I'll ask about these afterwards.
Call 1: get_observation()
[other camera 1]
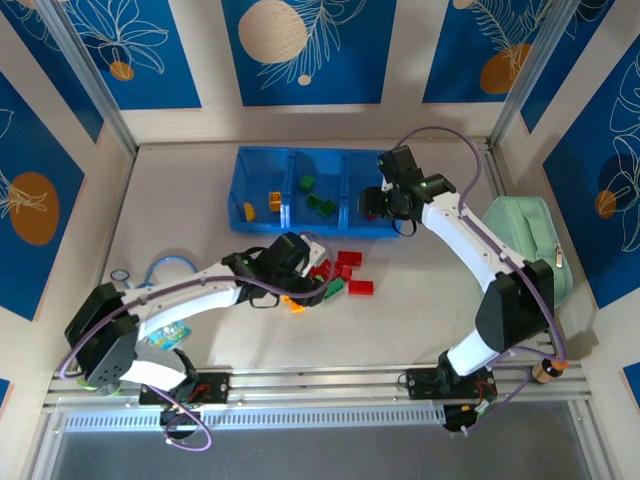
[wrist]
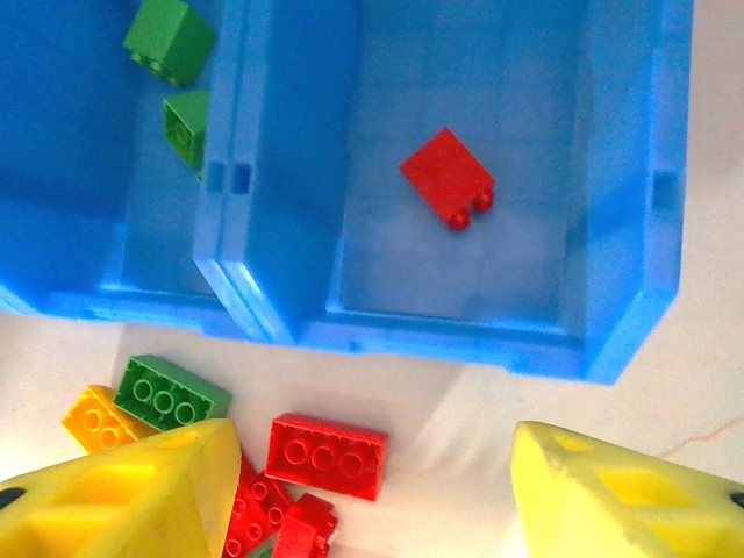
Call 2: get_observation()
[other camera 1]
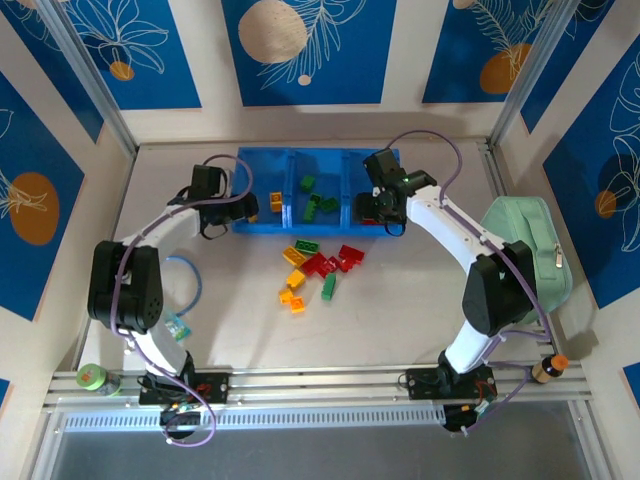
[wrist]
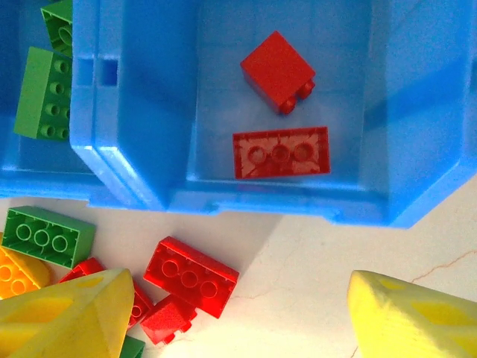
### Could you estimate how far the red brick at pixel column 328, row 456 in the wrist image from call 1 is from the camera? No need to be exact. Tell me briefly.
Its depth is about 247mm.

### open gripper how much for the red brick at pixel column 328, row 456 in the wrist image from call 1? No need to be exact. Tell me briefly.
Around 35mm across.

